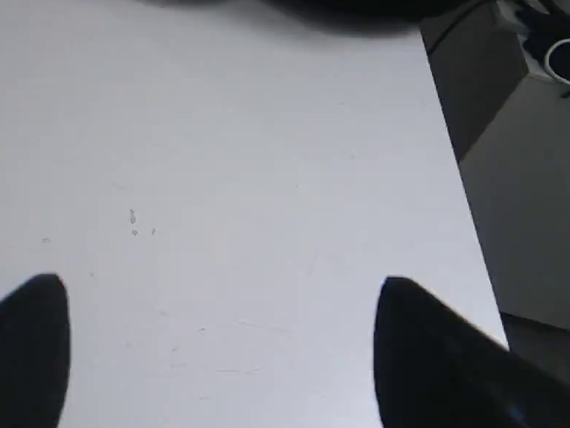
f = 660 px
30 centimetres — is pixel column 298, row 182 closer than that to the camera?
nope
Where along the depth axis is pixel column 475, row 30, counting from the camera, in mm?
1174 millimetres
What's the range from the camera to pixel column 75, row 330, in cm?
35.3 centimetres
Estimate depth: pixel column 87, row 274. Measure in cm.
37.7 centimetres
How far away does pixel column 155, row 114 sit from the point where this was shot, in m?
0.479 metres
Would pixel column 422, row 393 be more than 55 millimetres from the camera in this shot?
yep
